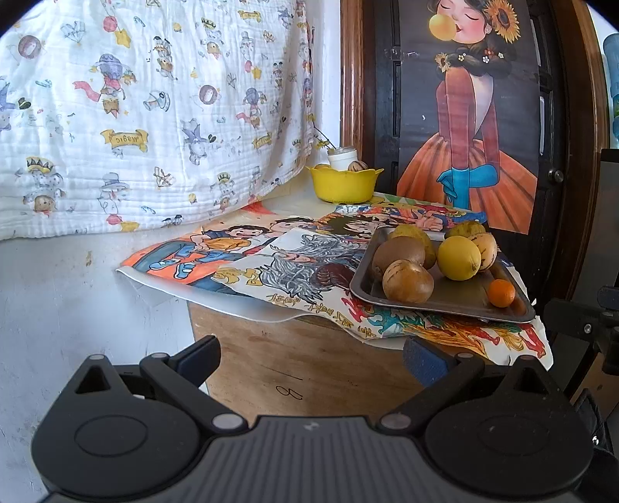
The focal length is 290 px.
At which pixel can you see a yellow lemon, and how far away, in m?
(459, 258), 0.311 m

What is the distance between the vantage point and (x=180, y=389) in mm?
70

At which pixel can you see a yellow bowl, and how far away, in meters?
[344,184], 0.717 meters

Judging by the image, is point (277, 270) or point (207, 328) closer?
point (277, 270)

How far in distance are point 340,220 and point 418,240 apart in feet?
0.99

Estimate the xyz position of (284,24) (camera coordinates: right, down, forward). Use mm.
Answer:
(-64, -562, 480)

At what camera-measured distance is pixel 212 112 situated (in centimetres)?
39.7

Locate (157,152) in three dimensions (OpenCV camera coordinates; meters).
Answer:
(-0.212, -0.158, 0.328)

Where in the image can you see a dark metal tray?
[445, 304]

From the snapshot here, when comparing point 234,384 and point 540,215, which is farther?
point 540,215

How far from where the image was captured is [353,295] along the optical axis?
279 mm

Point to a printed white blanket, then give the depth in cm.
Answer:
(155, 116), 30.6 cm

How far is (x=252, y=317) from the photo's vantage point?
24.6 centimetres

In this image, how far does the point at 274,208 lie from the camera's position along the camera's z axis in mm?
699

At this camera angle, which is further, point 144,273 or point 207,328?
point 207,328

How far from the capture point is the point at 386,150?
1030 mm

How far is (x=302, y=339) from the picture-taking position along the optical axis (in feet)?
1.29

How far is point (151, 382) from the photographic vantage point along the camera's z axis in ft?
0.25

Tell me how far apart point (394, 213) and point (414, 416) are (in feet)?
2.06

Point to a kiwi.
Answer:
(399, 254)

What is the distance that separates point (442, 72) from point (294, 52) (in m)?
0.62

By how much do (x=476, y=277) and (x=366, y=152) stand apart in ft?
2.39
